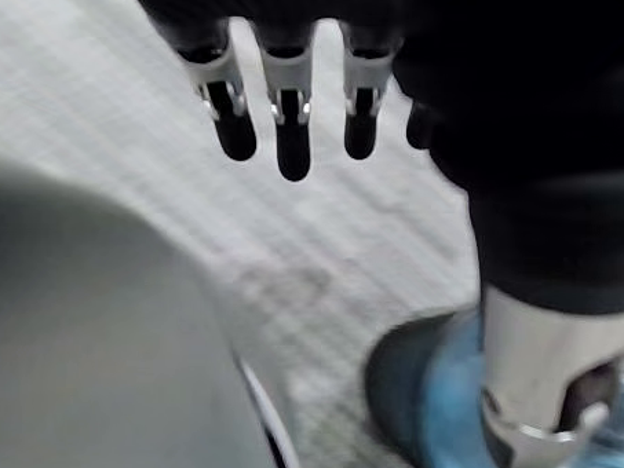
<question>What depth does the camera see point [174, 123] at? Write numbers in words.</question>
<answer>fifty-nine centimetres</answer>
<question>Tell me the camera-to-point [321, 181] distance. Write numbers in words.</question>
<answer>sixty-one centimetres</answer>
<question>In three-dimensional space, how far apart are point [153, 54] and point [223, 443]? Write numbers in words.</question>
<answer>fifty-nine centimetres</answer>
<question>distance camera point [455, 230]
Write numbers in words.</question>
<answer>sixty-two centimetres</answer>
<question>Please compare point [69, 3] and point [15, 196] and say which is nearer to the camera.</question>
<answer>point [15, 196]</answer>
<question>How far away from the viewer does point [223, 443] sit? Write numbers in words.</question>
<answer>seventeen centimetres</answer>
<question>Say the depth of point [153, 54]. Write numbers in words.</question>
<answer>sixty-one centimetres</answer>
